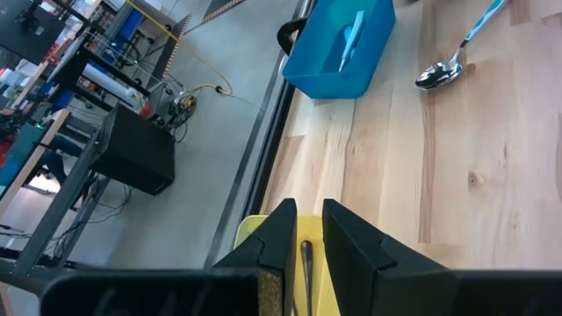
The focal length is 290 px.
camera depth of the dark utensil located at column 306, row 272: 0.34 m
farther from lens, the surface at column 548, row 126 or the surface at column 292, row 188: the surface at column 292, row 188
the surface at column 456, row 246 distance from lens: 0.26 m
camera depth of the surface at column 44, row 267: 2.48 m
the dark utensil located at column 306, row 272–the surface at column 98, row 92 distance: 3.69 m
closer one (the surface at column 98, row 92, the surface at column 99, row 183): the surface at column 99, row 183
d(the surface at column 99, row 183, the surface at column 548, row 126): 3.07 m
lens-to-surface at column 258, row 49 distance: 2.52 m
